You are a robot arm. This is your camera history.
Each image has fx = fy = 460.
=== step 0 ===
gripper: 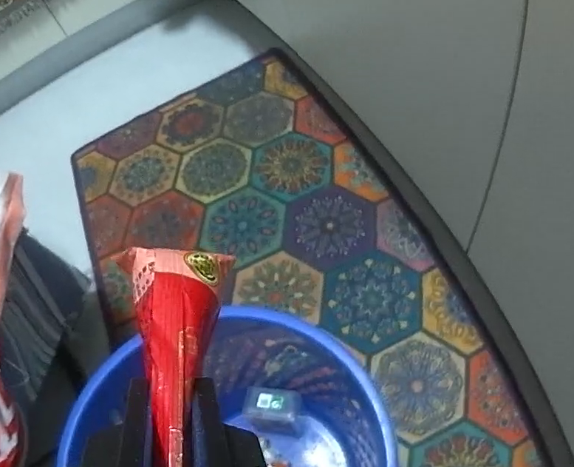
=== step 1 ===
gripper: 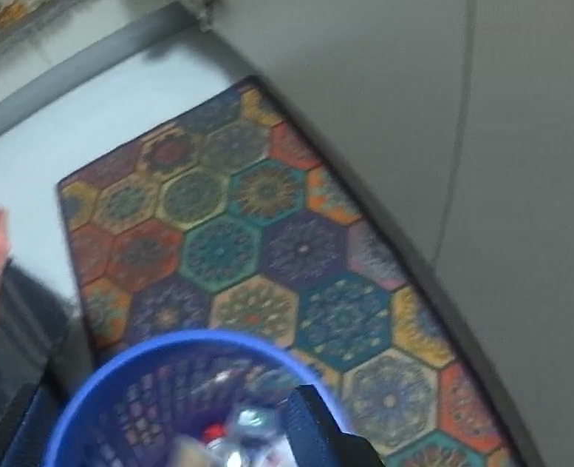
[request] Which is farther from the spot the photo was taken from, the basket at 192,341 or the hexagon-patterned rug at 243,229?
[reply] hexagon-patterned rug
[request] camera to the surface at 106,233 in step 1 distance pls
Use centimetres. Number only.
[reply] 77.2
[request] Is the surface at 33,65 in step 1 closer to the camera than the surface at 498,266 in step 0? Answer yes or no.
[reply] no
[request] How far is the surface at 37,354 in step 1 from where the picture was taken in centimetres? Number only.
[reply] 50.1
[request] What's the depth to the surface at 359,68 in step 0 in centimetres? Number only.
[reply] 54.7
